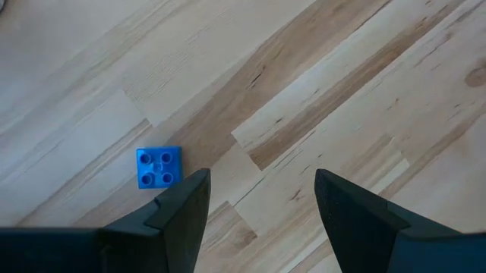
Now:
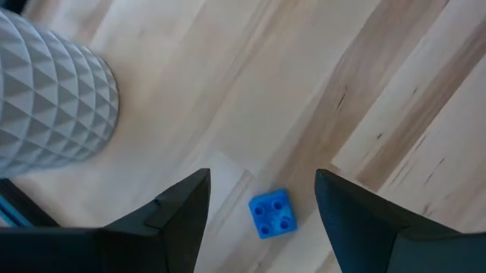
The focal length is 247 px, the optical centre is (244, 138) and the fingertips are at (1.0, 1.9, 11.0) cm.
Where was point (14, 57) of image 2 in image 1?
out of view
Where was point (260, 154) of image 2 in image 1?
[166, 106]
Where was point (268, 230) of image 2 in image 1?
[149, 180]
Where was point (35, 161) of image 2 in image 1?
out of view
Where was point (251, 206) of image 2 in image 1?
[138, 153]
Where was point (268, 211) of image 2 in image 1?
[154, 161]
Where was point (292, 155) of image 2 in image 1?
[197, 115]
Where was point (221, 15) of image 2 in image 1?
out of view
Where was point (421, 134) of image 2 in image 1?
[312, 129]
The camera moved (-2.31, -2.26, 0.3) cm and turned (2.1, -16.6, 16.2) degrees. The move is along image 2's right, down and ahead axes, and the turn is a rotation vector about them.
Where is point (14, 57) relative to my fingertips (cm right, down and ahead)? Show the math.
In image 1: out of view, so can't triangulate
Depth ~ 14.8 cm
Right of the camera ~ -14.0 cm
Down from the camera ~ -5.0 cm
Offset = (right, down, depth) - fingertips = (-14.0, -5.0, 14.8) - (1.0, 1.9, 11.0) = (-15.0, -6.9, 3.8) cm
Would closing now pinch that exact spot? no
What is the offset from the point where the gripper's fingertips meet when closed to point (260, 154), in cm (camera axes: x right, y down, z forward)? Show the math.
In image 1: (166, 106)
Lens distortion: small
Without the rotation = (166, 106) rotated by (-2.1, 16.6, -16.2) degrees = (235, 128)
Shift in y = 128 - 154 = -26 px
Pixels from centre = 128 - 138 = -10 px
Depth = (focal length * move down - pixels from centre * move ahead) / shift = (247 * (-2.26) - (-10) * 0.3) / (-26) = (-558.22 - (-3)) / (-26) = -555.22 / (-26) = 21.4 cm
Right of the camera = (x - centre x) * depth / focal length = (260 - 244) * 21.4 / 247 = 1.4 cm
Down from the camera = (y - centre y) * depth / focal length = (154 - 138) * 21.4 / 247 = 1.4 cm
Offset = (right, down, depth) - fingertips = (1.4, 1.4, 21.4) - (1.0, 1.9, 11.0) = (0.4, -0.5, 10.4) cm
Would closing now pinch that exact spot? no
